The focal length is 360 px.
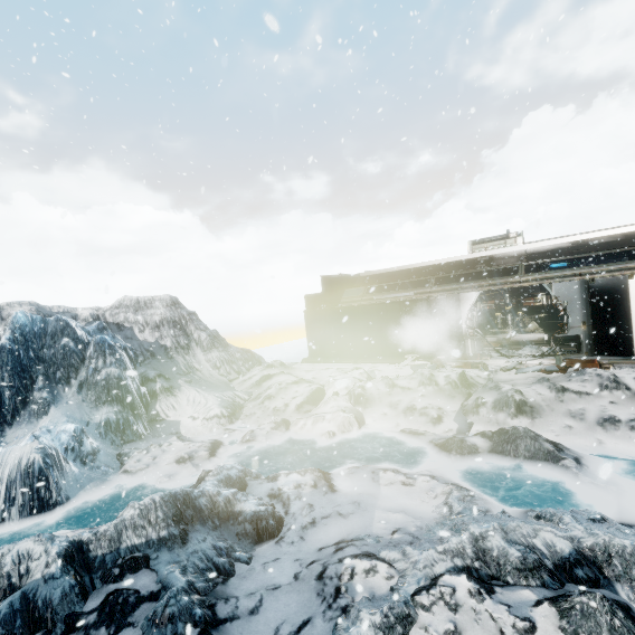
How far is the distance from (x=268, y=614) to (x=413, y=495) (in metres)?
3.73

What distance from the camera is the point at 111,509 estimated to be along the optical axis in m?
8.58

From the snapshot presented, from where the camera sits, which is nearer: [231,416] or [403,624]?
[403,624]

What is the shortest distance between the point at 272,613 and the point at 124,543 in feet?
8.21

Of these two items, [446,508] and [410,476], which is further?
[410,476]

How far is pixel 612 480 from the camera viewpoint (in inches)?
291

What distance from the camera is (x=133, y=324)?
18440mm

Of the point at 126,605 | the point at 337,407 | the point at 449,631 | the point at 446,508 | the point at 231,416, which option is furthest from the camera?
the point at 231,416

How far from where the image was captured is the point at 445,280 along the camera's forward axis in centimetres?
2240

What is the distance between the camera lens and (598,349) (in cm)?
1304

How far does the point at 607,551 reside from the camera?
4.99m

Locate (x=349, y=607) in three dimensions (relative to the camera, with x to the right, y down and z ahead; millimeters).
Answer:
(398, 3735, 4574)

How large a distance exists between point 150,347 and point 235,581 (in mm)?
14396

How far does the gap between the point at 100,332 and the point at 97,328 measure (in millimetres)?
394

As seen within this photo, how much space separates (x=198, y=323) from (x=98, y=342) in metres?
5.71

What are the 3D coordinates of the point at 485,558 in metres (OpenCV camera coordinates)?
(2.35, 3.39, 5.09)

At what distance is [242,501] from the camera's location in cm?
682

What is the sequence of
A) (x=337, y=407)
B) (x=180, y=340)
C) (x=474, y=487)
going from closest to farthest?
1. (x=474, y=487)
2. (x=337, y=407)
3. (x=180, y=340)

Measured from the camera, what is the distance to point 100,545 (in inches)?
208

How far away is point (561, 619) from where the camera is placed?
403cm

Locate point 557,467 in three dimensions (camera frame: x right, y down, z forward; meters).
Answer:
(5.16, 3.27, 7.95)

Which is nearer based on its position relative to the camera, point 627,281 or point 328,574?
point 328,574

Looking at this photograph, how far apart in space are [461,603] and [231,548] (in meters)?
3.57
